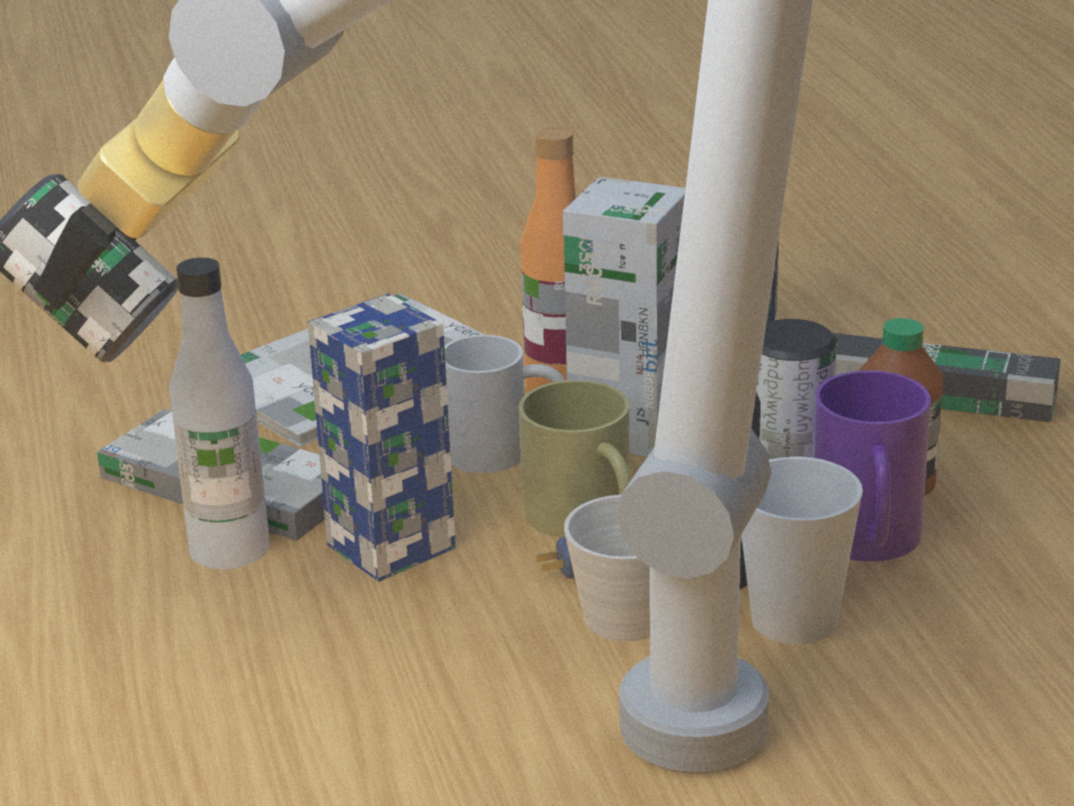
As the crow flies, the can seen at 106,286 to the bottle seen at 216,429 is 0.18 meters.
The box seen at 383,434 sits 1.52 meters from the camera.
From the camera, the can seen at 106,286 is more distant than the spot at 773,205 by 0.19 meters.
Measured from the camera, the bottle seen at 216,429 is 1.53 meters away.
From the viewpoint of this photo, the spot at 472,385 is 1.67 meters away.
The range from the camera to the spot at 837,793 is 1.34 meters.
The depth of the spot at 635,235 is 1.63 meters.
The distance between the lens and the spot at 729,703 is 1.37 meters.
